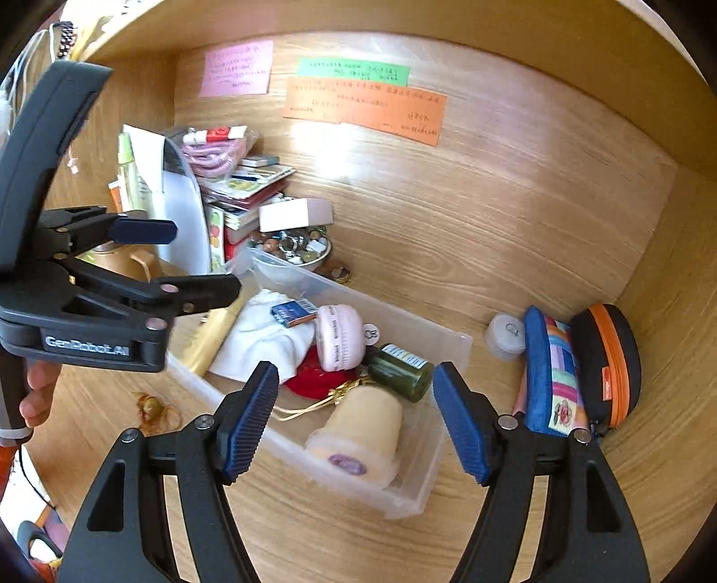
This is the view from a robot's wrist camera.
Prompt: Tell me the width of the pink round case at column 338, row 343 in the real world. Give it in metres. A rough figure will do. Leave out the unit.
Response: 0.04

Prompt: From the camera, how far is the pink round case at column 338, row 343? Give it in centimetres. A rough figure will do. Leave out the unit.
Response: 23

